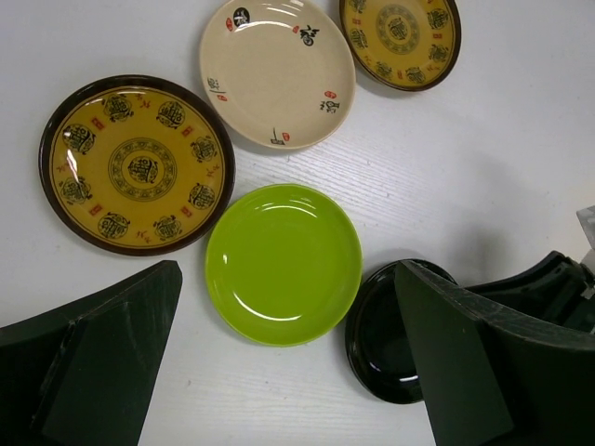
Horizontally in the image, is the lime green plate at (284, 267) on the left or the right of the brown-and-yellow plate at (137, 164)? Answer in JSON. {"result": "right"}
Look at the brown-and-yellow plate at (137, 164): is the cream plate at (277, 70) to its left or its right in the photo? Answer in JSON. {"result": "right"}
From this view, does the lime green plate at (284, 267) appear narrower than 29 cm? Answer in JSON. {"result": true}
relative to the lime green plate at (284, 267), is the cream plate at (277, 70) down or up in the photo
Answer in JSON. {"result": "up"}
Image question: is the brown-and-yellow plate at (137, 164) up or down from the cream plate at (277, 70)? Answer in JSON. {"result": "down"}
